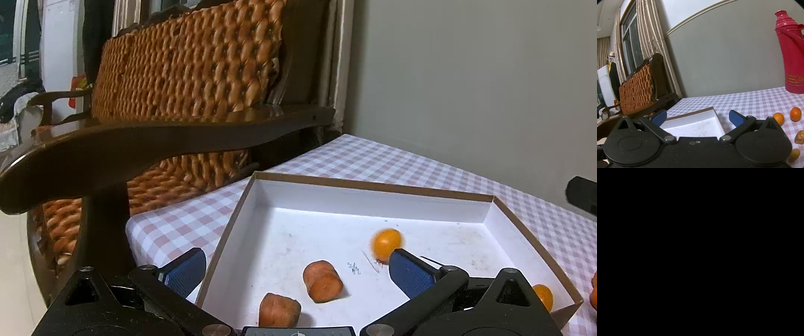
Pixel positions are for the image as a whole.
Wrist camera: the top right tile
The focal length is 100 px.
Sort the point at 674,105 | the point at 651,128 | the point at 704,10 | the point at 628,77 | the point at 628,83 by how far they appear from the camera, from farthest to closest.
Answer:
1. the point at 628,77
2. the point at 628,83
3. the point at 674,105
4. the point at 704,10
5. the point at 651,128

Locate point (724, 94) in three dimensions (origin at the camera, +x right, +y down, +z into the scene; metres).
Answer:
(0.165, 0.039, 0.593)

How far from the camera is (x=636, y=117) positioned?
1.429ft

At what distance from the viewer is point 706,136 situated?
26.0 cm

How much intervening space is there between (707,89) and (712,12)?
20.46 inches

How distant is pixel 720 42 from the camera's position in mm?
505

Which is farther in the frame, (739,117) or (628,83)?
(628,83)

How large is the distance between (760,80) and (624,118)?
1.852 feet

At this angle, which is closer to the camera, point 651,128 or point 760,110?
point 651,128

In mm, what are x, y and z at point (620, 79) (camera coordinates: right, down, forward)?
(-1634, -180, 1544)

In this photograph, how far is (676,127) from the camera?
34.8 cm

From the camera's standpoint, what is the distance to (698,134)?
27.6 cm

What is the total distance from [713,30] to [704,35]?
67 millimetres

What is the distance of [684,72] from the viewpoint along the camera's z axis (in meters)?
0.714

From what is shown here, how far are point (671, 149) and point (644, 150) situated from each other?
16mm

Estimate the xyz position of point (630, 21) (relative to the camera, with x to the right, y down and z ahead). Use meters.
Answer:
(-1.400, -1.362, 1.255)

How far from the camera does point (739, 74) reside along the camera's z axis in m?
0.506

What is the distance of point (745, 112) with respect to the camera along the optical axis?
311 millimetres

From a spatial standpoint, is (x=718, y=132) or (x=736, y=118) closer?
(x=736, y=118)

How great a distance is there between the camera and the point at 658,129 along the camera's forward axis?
0.066 metres

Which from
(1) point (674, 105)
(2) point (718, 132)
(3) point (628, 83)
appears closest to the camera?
(2) point (718, 132)

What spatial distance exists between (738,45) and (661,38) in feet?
1.868

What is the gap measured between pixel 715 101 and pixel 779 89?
350 mm
